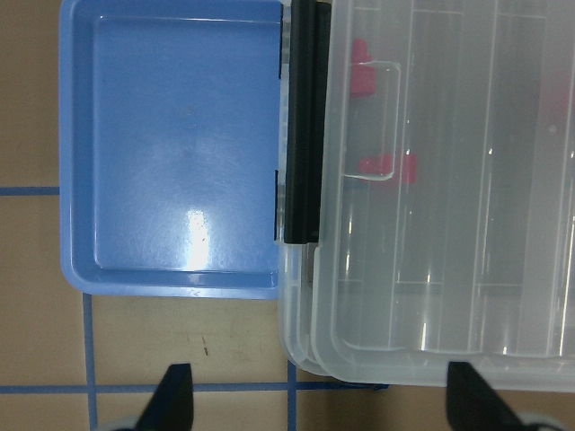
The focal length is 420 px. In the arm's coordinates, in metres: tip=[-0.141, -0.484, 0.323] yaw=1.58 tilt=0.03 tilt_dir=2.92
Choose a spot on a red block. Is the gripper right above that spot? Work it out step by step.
Red block: at (386, 165)
Going straight down, the gripper lands at: (305, 277)
Gap right in the image: about 0.067 m
Gap up in the image: about 0.084 m
Image right, in the arm's axes = (cos(yaw), sin(yaw)) = (cos(1.58), sin(1.58)) = (-0.009, 1.000)
Image up, in the arm's axes = (-sin(yaw), cos(yaw)) = (-1.000, -0.009)
Move = gap right * image right + gap up * image up = 0.067 * (-0.009, 1.000) + 0.084 * (-1.000, -0.009) = (-0.085, 0.066) m
Target = tip + move = (-0.141, -0.484) + (-0.085, 0.066) = (-0.226, -0.418) m
Distance to move = sqrt((-0.085)^2 + 0.066^2) = 0.108 m
Lined up (within 0.02 m)? 0.108 >= 0.02, so no
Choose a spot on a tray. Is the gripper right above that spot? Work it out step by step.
Tray: at (181, 153)
Going straight down, the gripper lands at: (305, 277)
Gap right in the image: about -0.132 m
Gap up in the image: about 0.107 m
Image right, in the arm's axes = (cos(yaw), sin(yaw)) = (cos(1.58), sin(1.58)) = (-0.009, 1.000)
Image up, in the arm's axes = (-sin(yaw), cos(yaw)) = (-1.000, -0.009)
Move = gap right * image right + gap up * image up = -0.132 * (-0.009, 1.000) + 0.107 * (-1.000, -0.009) = (-0.106, -0.133) m
Target = tip + move = (-0.141, -0.484) + (-0.106, -0.133) = (-0.247, -0.617) m
Distance to move = sqrt((-0.106)^2 + (-0.133)^2) = 0.170 m
Lined up (within 0.02 m)? 0.170 >= 0.02, so no
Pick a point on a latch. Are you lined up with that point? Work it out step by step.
Latch: at (301, 126)
Going straight down, the gripper lands at: (305, 277)
Gap right in the image: about -0.002 m
Gap up in the image: about 0.112 m
Image right, in the arm's axes = (cos(yaw), sin(yaw)) = (cos(1.58), sin(1.58)) = (-0.009, 1.000)
Image up, in the arm's axes = (-sin(yaw), cos(yaw)) = (-1.000, -0.009)
Move = gap right * image right + gap up * image up = -0.002 * (-0.009, 1.000) + 0.112 * (-1.000, -0.009) = (-0.112, -0.003) m
Target = tip + move = (-0.141, -0.484) + (-0.112, -0.003) = (-0.253, -0.487) m
Distance to move = sqrt((-0.112)^2 + (-0.003)^2) = 0.112 m
Lined up (within 0.02 m)? 0.112 >= 0.02, so no
